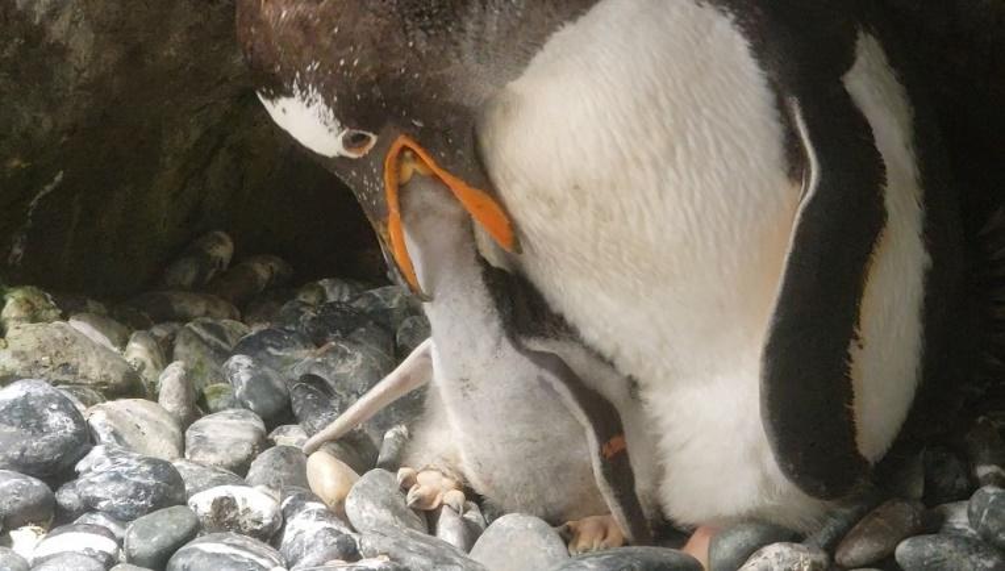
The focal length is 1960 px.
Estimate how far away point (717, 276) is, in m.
0.94
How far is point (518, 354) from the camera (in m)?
1.01
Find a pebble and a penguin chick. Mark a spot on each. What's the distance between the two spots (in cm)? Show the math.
Pebble: at (122, 484), depth ≈ 97.4 cm
Penguin chick: at (509, 397), depth ≈ 101.2 cm
Gap across the image ≈ 19.7 cm
Depth gap = 101.2 - 97.4 = 3.8 cm
Distance = sqrt(gap across the image^2 + depth gap^2) = sqrt(19.7^2 + 3.8^2) = 20.1 cm
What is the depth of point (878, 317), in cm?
94.6
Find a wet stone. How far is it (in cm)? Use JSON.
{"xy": [137, 428], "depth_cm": 106.7}
